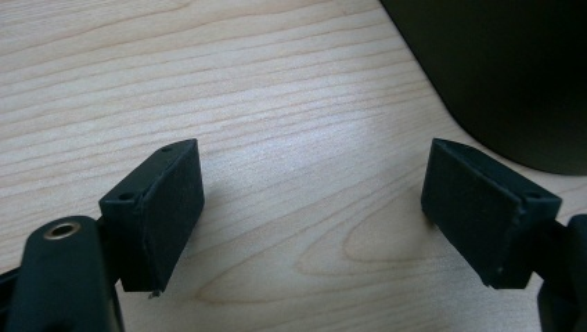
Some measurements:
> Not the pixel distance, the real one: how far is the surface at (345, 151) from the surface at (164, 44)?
Approx. 9 centimeters
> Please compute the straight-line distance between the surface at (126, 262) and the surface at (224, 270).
Approx. 4 centimeters
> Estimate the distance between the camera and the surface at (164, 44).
Approx. 13 centimeters
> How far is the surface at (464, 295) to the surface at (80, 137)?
Approx. 14 centimeters
